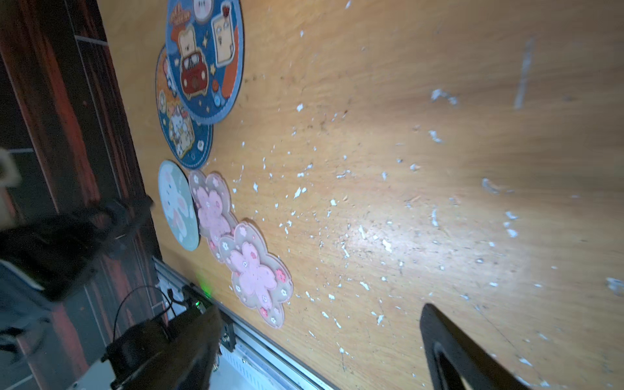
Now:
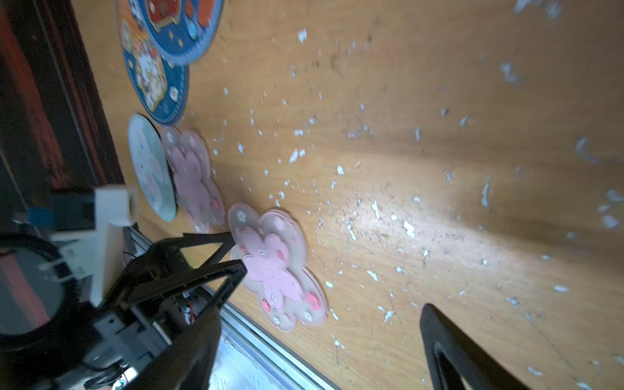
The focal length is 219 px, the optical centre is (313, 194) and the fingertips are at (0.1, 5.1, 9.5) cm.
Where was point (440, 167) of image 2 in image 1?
[402, 198]
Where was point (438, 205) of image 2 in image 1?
[404, 226]
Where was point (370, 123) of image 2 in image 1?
[351, 168]
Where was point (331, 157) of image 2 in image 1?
[325, 192]
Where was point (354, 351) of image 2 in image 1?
[356, 356]
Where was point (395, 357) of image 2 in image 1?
[389, 357]
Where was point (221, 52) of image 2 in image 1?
[239, 116]
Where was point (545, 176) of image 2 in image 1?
[468, 203]
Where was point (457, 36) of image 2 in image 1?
[401, 112]
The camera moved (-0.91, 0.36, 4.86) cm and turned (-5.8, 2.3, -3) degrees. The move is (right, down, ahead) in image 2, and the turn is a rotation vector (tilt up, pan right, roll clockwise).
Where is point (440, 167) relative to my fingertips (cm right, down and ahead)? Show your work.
Match in image 1: (402, 198)
Lens distortion: small
With the camera's turn undone = (402, 198) rotated by (5.8, -2.3, 3) degrees = (392, 180)
Shift in x = 392 - 440 = -48 px
Pixels from centre = 392 - 313 = 79 px
Depth = (focal length * move right - pixels from centre * move ahead) / shift = (219 * (-0.91) - 79 * 4.86) / (-48) = (-199.29 - 383.94) / (-48) = -583.23 / (-48) = 12.2 cm
Right of the camera = (x - centre x) * depth / focal length = (440 - 313) * 12.2 / 219 = 7.1 cm
Down from the camera = (y - centre y) * depth / focal length = (167 - 194) * 12.2 / 219 = -1.5 cm
From the fingertips = (right, down, depth) - fingertips = (7.1, -1.5, 12.2) - (0.1, 5.1, 9.5) = (7.0, -6.6, 2.7) cm
Between the fingers? no
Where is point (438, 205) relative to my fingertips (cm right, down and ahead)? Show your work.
Match in image 1: (404, 226)
Lens distortion: small
With the camera's turn undone = (404, 226) rotated by (5.8, -2.3, 3) degrees = (392, 208)
Shift in x = 392 - 438 = -46 px
Pixels from centre = 392 - 313 = 79 px
Depth = (focal length * move right - pixels from centre * move ahead) / shift = (219 * (-0.91) - 79 * 4.86) / (-46) = (-199.29 - 383.94) / (-46) = -583.23 / (-46) = 12.7 cm
Right of the camera = (x - centre x) * depth / focal length = (438 - 313) * 12.7 / 219 = 7.2 cm
Down from the camera = (y - centre y) * depth / focal length = (205 - 194) * 12.7 / 219 = 0.6 cm
From the fingertips = (right, down, depth) - fingertips = (7.2, 0.6, 12.7) - (0.1, 5.1, 9.5) = (7.1, -4.5, 3.2) cm
Between the fingers? no
